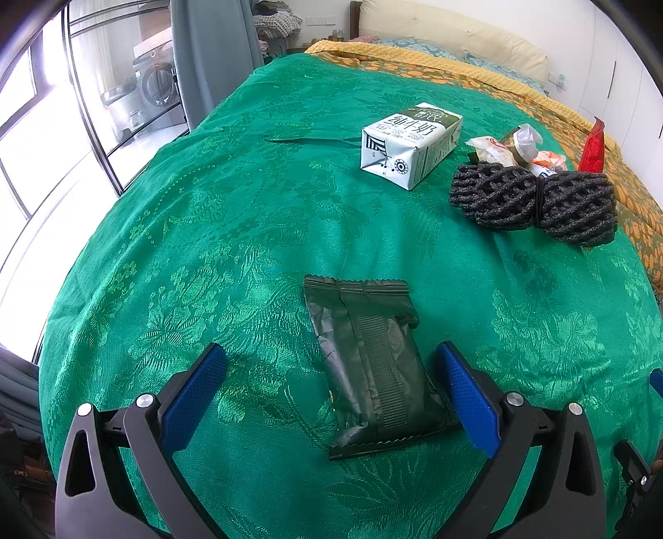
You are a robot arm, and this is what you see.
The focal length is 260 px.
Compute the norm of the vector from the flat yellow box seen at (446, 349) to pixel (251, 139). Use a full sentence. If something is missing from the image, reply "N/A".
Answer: N/A
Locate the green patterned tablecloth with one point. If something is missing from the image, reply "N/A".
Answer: (232, 232)
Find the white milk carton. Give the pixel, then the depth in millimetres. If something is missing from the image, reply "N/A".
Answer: (410, 145), 152 millimeters
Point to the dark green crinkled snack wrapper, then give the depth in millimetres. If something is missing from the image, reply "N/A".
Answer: (369, 365), 92 millimeters
